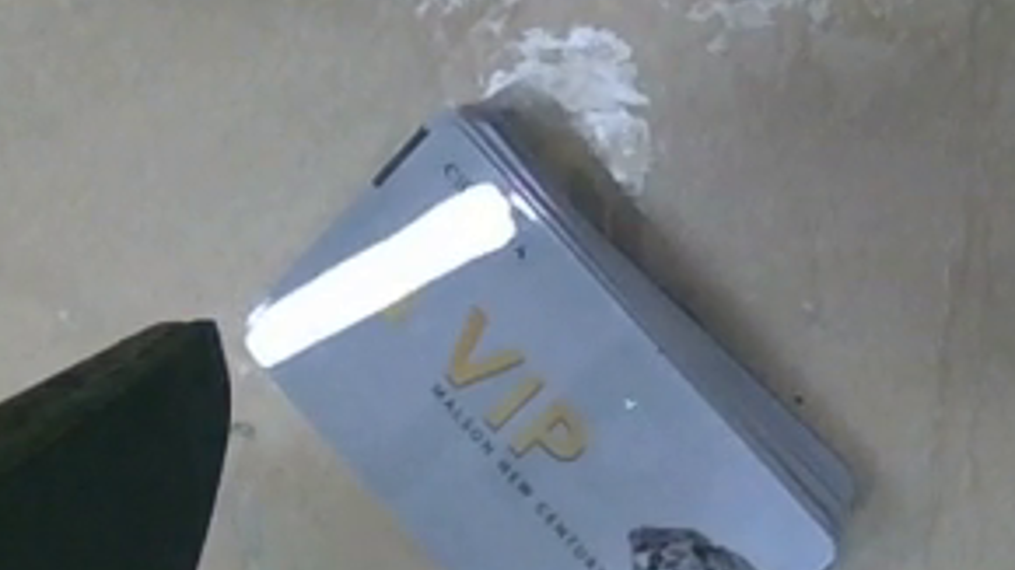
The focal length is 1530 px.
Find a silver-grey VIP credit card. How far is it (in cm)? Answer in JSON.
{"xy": [614, 487], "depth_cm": 22.5}
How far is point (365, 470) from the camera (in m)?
0.239
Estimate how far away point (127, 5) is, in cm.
25.8
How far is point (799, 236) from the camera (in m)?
0.228
